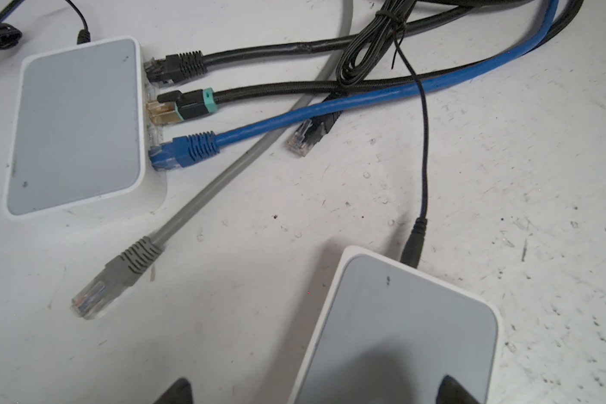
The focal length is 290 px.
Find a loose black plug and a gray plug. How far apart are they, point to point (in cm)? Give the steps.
Loose black plug: pixel (305, 136), depth ≈ 16.8 cm
Gray plug: pixel (111, 281), depth ≈ 14.0 cm
Difference in the image plane ≈ 11.9 cm
Depth difference = 16.8 - 14.0 = 2.8 cm
Distance = √(difference in the image plane² + depth difference²) = √(11.9² + 2.8²) = 12.2 cm
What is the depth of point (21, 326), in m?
0.142
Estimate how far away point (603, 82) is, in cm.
18.1
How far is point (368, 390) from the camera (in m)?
0.108
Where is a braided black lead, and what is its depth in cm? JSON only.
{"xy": [281, 89], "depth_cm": 17.7}
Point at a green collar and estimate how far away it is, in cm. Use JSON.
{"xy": [187, 103], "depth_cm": 16.4}
